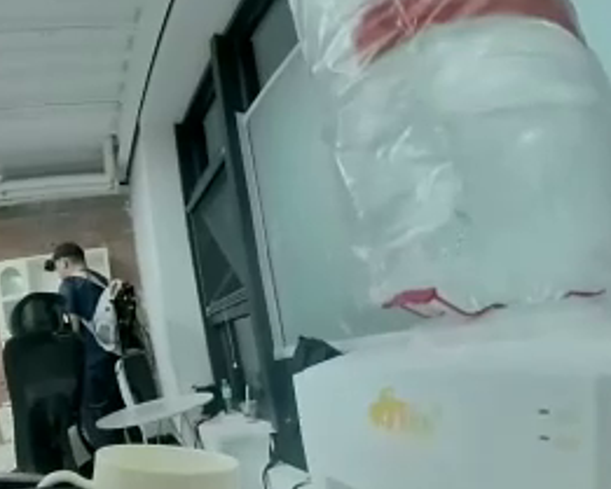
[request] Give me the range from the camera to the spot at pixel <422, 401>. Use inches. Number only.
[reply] 7.4
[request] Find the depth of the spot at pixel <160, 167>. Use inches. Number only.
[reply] 107.9
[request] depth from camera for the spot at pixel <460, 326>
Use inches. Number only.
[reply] 10.0
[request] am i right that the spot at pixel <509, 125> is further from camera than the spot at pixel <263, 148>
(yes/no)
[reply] No.
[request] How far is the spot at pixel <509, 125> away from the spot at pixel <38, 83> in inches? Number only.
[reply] 122.7
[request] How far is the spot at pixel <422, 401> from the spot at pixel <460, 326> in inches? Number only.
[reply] 3.5
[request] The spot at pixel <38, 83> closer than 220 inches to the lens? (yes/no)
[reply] Yes.
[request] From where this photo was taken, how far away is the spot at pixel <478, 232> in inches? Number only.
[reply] 8.2
